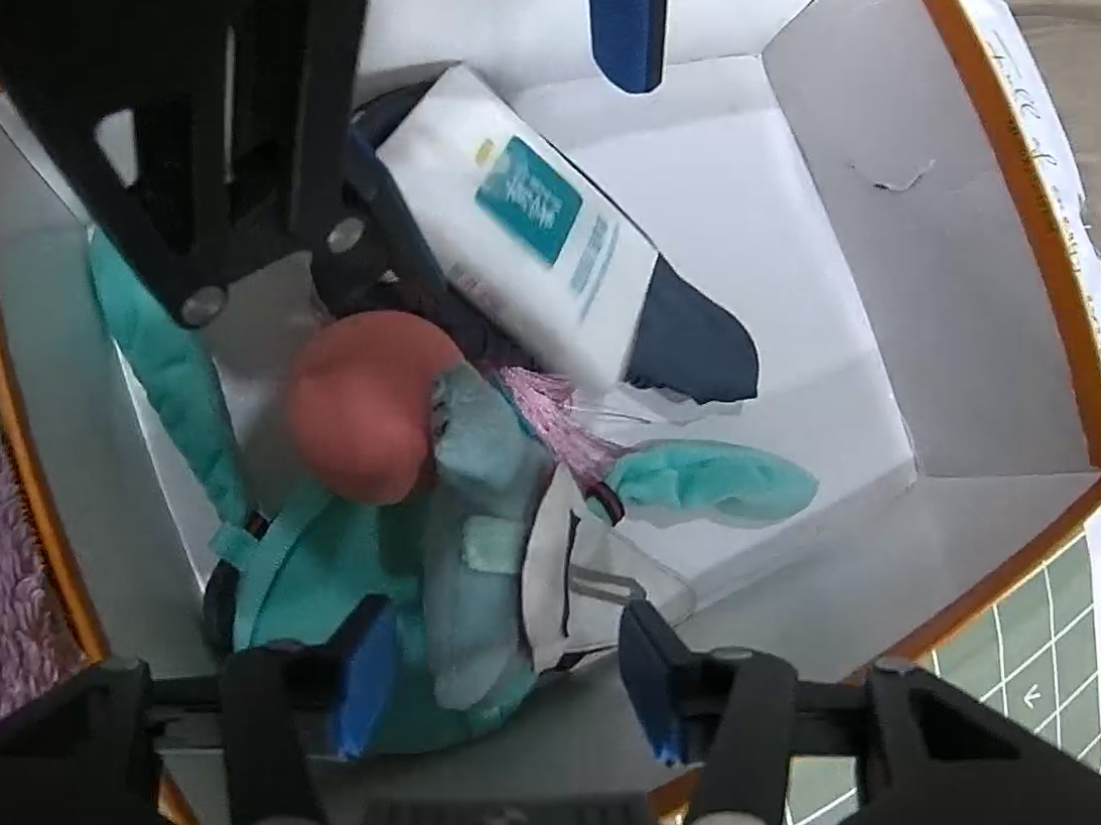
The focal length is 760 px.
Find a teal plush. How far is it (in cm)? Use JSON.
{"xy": [675, 475], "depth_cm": 24.9}
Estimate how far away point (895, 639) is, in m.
0.173
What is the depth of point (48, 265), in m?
0.167
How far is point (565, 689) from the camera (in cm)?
23.2
